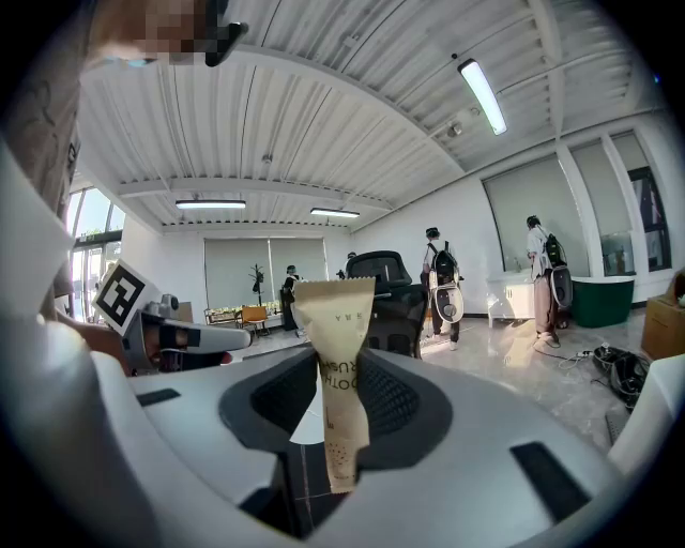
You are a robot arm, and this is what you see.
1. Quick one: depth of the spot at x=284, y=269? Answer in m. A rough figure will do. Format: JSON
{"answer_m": 4.38}
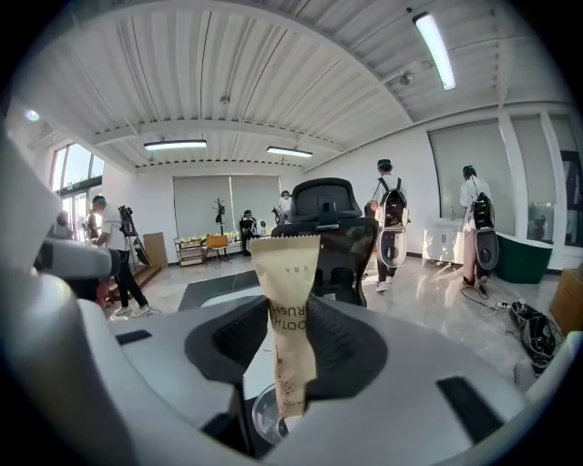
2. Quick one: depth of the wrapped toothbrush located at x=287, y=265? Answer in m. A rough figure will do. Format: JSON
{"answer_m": 0.09}
